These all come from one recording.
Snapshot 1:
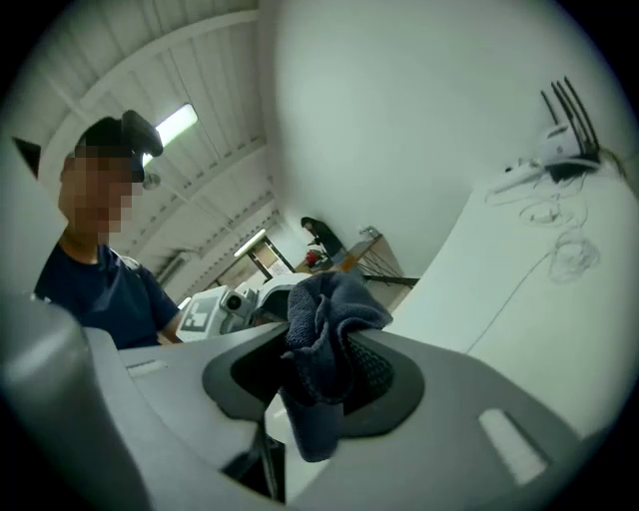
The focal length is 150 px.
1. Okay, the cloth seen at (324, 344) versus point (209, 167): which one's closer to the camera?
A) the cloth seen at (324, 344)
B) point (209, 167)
A)
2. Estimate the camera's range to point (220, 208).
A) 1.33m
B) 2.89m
B)
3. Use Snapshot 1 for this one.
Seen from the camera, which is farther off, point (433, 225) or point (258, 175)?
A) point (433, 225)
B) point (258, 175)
B)
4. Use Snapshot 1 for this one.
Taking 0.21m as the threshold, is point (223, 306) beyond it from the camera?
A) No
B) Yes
A)
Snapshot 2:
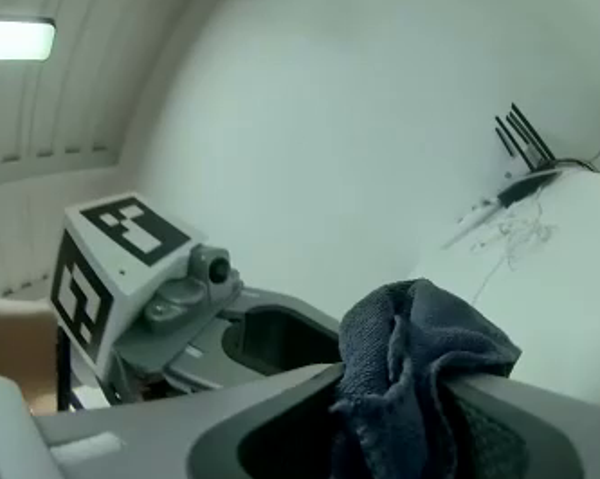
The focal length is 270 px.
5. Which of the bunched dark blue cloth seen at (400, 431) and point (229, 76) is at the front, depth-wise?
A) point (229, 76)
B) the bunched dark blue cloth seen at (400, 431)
B)
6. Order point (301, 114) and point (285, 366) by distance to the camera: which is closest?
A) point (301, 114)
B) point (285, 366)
B)
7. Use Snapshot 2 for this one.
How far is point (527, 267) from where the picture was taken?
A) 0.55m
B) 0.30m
B)
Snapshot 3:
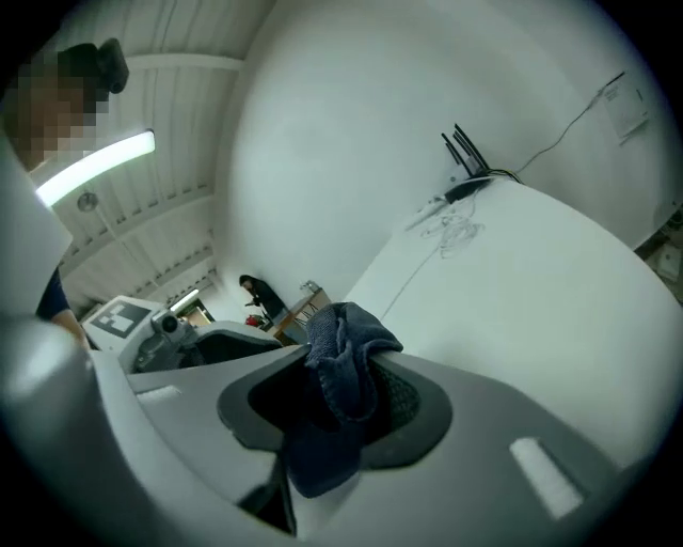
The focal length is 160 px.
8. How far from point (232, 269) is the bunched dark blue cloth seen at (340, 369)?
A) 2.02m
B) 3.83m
B)
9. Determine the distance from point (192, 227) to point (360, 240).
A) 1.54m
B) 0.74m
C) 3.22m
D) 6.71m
C)
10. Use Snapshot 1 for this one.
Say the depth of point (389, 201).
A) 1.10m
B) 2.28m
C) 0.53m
A)
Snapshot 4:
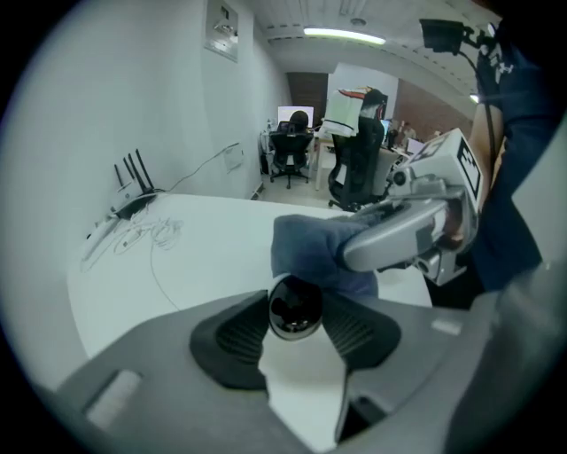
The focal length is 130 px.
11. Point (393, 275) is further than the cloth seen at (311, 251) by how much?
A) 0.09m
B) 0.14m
B)
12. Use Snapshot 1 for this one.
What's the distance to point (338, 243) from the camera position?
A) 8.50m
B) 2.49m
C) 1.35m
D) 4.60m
B)
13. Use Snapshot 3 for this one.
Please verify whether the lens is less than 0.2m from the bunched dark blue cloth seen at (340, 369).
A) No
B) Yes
B)
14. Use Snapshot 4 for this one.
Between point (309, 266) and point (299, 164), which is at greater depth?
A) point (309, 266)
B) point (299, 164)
B)
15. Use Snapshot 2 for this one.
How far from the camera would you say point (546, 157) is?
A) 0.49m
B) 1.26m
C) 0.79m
A)
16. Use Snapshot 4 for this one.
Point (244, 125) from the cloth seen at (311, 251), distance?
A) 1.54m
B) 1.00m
A)
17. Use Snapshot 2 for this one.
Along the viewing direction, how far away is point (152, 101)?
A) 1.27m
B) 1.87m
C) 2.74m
B)
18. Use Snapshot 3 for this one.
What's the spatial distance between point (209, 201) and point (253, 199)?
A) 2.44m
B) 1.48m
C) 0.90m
B)
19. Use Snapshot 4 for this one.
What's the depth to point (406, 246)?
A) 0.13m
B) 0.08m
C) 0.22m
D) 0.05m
B)
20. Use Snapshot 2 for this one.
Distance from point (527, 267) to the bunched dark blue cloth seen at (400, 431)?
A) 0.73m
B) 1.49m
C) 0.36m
C)
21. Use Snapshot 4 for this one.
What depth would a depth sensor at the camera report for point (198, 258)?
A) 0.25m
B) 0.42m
A)
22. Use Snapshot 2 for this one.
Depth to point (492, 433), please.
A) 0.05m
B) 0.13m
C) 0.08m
A)
